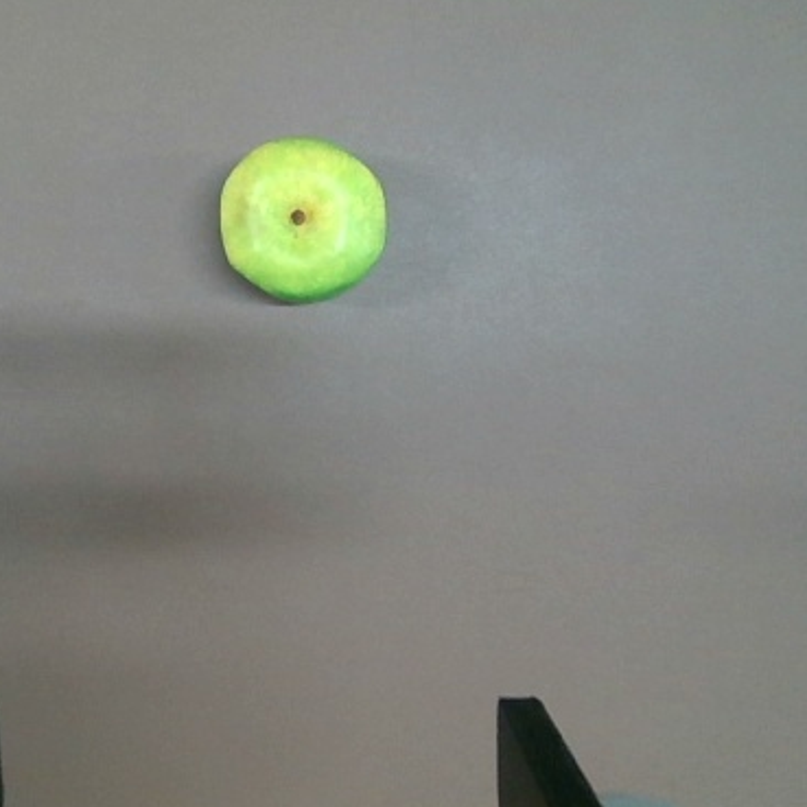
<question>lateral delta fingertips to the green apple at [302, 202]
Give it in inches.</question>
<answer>0.5 inches to the right</answer>
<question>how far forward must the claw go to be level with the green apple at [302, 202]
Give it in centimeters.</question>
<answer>around 23.6 centimeters</answer>
